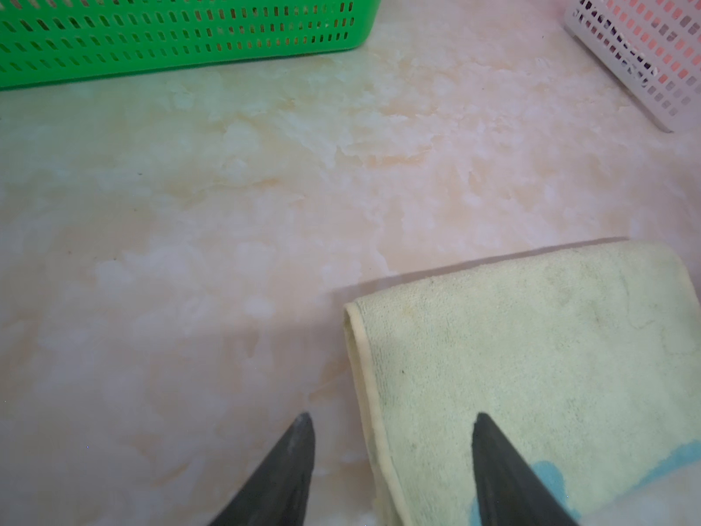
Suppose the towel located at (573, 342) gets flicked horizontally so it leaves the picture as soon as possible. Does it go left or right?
Right
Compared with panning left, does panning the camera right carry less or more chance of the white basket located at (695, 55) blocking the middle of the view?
More
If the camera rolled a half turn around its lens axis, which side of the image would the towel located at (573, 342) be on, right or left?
Left
